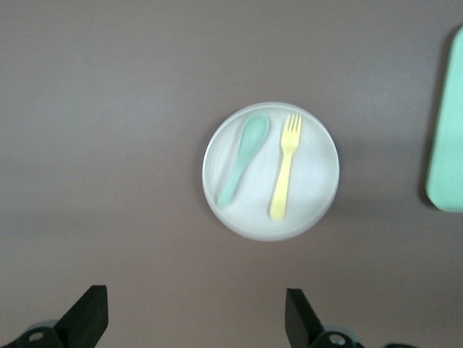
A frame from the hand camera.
**how far is the plate @ column 315, row 173 away from the gripper tips**
347 mm.

**Operator check: the fork @ column 290, row 136 left or right of TCP?**
Right.

**How far should the end effector advance along its axis to be level with the fork @ column 290, row 136?**
294 mm.

**Up or down from the gripper's aim in the wrist cam: how far to the fork @ column 290, row 136?**
Up: 116 mm.

**How far must the arm move sideways so the gripper is aligned with the spoon @ column 256, row 128?**
Right: 69 mm.

